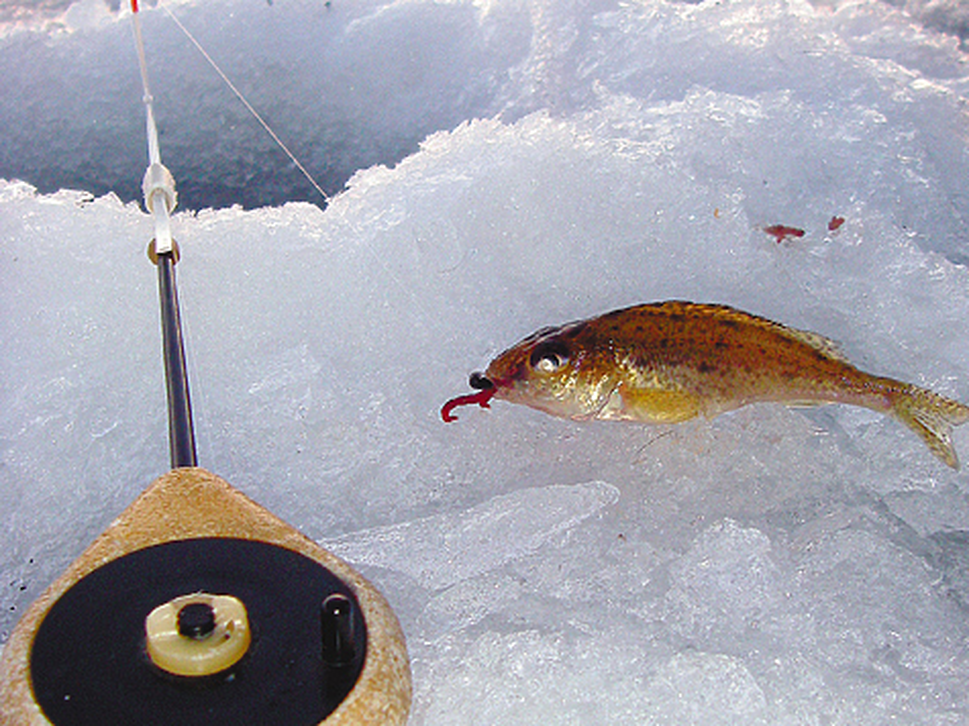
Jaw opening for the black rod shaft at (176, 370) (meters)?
0.004 meters
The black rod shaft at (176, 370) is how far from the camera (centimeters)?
24.4 centimeters
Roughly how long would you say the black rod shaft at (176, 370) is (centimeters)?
4.2 centimeters
